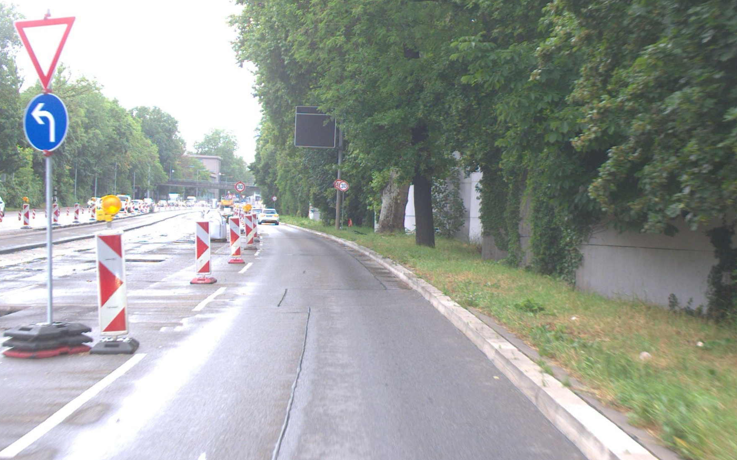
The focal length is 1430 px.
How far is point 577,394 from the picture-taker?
1092 centimetres

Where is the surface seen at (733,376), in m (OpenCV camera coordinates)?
(3.05, 1.22, 11.90)

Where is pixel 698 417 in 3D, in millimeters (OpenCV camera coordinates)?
(1939, 1097, 8395)

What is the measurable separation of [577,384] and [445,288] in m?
13.5

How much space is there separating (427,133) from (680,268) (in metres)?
25.8

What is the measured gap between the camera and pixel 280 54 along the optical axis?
77.8 metres

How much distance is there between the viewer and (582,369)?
12434 millimetres

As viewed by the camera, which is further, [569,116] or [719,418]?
[569,116]

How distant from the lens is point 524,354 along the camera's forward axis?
547 inches

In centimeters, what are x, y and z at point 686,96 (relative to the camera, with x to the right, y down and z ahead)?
(327, -137, 1469)

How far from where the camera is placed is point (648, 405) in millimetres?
9341

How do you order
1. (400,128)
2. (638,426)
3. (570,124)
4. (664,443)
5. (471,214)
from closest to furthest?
1. (664,443)
2. (638,426)
3. (570,124)
4. (400,128)
5. (471,214)

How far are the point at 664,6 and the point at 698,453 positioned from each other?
739 cm

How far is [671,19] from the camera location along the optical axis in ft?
49.8

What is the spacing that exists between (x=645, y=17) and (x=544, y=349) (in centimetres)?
348

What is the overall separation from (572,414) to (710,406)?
39.2 inches

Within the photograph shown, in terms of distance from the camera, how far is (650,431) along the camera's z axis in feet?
29.9

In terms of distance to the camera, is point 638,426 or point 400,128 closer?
point 638,426

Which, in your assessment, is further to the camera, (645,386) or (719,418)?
(645,386)

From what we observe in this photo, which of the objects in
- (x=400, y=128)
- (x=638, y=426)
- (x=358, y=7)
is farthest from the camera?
(x=400, y=128)

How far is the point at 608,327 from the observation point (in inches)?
656

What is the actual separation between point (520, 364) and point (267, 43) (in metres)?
66.1

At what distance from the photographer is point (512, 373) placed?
13.3 m
